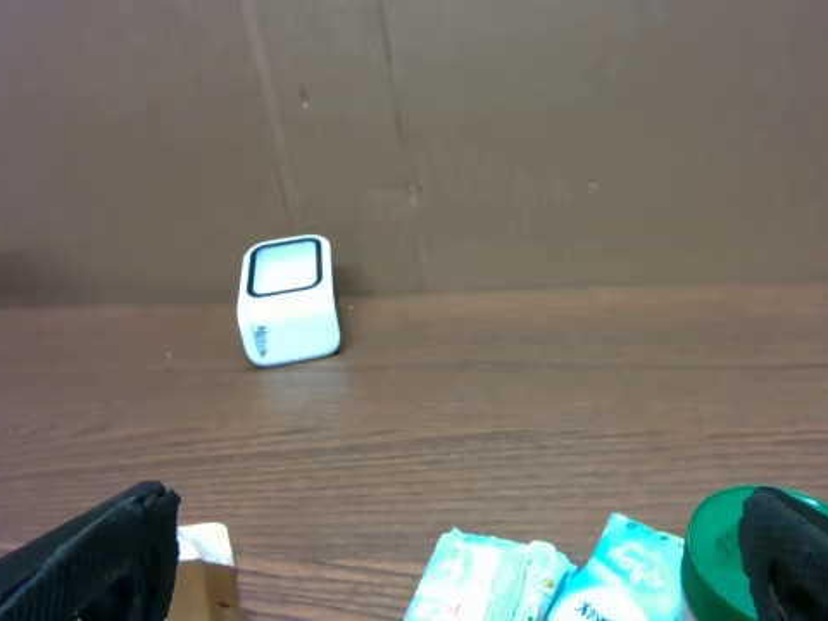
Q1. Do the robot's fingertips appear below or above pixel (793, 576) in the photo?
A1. above

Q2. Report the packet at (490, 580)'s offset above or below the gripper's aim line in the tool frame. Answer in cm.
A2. down: 16 centimeters

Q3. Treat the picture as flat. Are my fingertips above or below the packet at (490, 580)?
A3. above

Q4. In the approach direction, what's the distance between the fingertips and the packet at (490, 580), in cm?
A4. 12 centimeters

